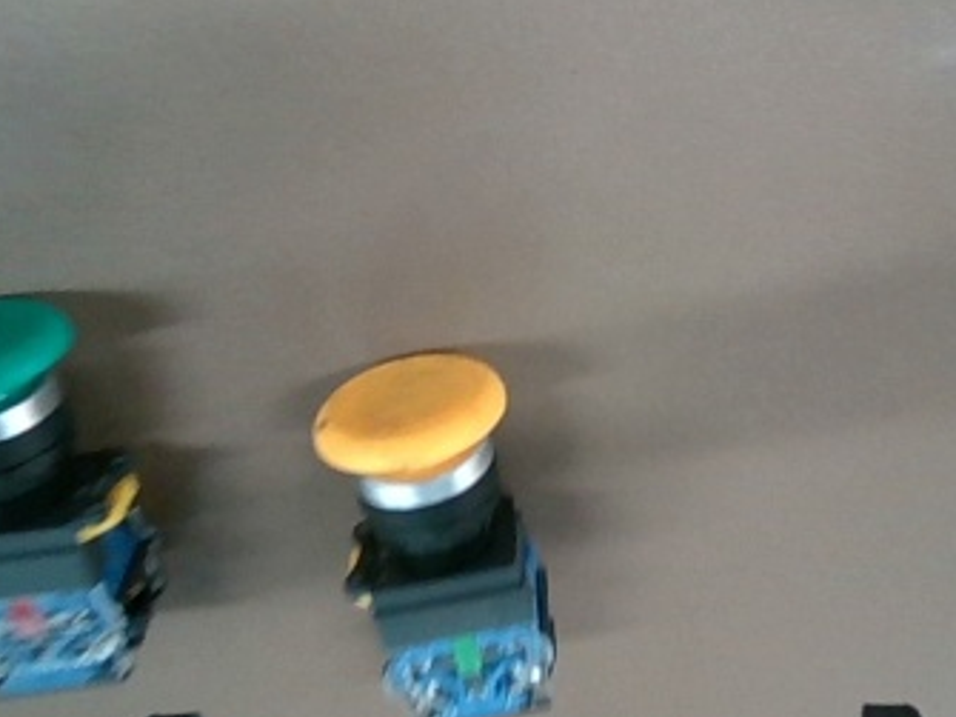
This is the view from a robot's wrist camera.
- Grasp planning: width of the yellow button? Tell me briefly.
- Somewhere near 38 mm.
